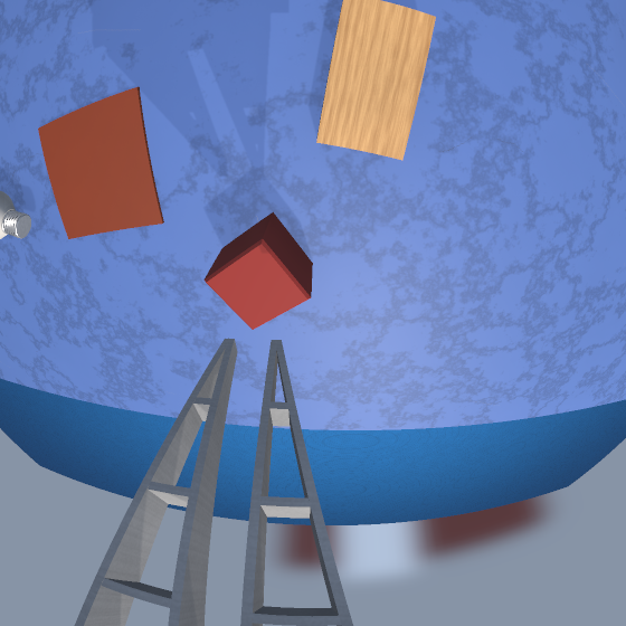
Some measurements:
**Question:** how far is the tile near [102, 167] off the gripper centerline, left or right? Answer in inches.
**Answer:** left: 3.8 inches

**Question:** Relative to my gripper, is the bulb on the left or the right?
**Answer:** left

**Question:** How far left or right of the fingertips is the block near [375, 76]? Answer in inches.
**Answer:** right: 1.9 inches

**Question:** To get my fingers lined up with the spot at [586, 380], which way and how far do I move sideways? Answer in inches.
**Answer:** right: 12.9 inches

**Question:** The spot at [581, 183]: still ahead of the fingertips after they advance 6.4 inches in the direction they face? Return a boolean.
**Answer:** false

**Question:** From the tips of the fingers, how far is it to the spot at [392, 49]? Answer in inches.
**Answer:** 5.2 inches

